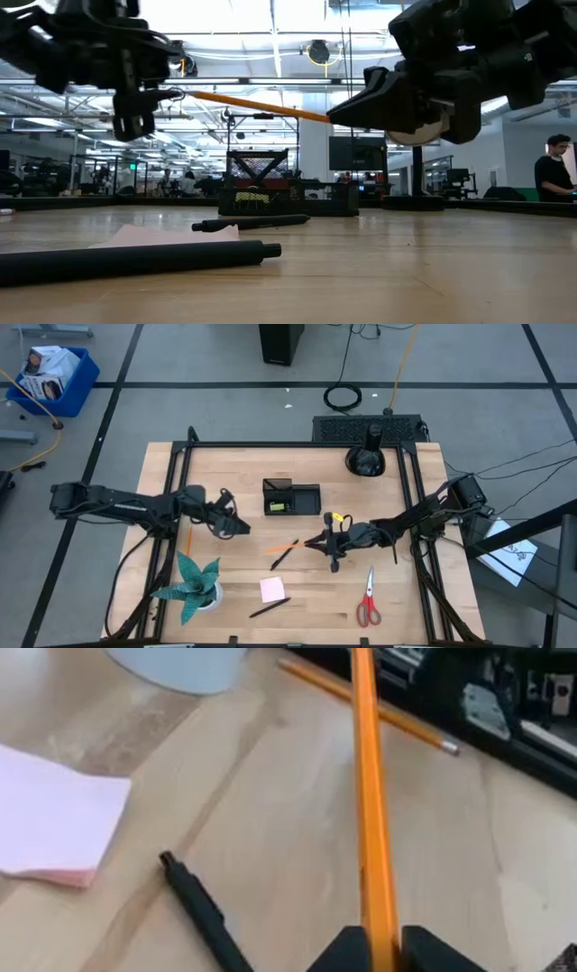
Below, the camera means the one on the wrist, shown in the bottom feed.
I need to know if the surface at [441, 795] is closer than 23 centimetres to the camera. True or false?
False.
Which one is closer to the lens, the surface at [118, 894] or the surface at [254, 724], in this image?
The surface at [118, 894].
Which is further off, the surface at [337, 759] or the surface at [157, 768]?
The surface at [337, 759].
